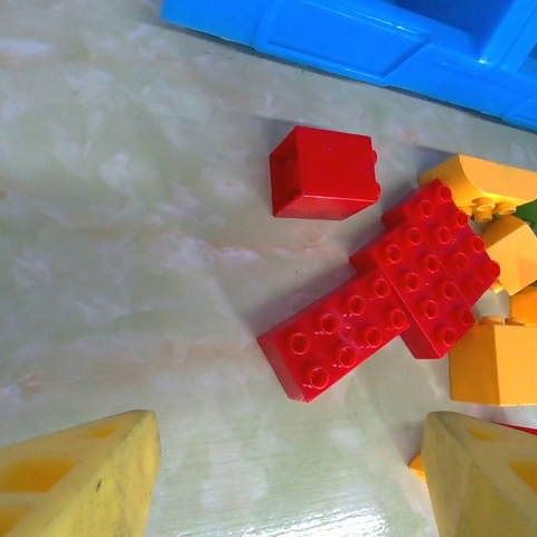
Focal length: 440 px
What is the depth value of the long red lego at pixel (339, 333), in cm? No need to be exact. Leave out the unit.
19
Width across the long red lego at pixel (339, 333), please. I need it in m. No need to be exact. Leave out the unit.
0.03
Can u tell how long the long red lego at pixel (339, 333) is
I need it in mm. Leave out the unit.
66
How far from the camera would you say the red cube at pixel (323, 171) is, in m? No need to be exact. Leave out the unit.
0.19
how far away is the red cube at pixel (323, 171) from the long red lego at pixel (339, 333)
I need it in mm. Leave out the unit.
70
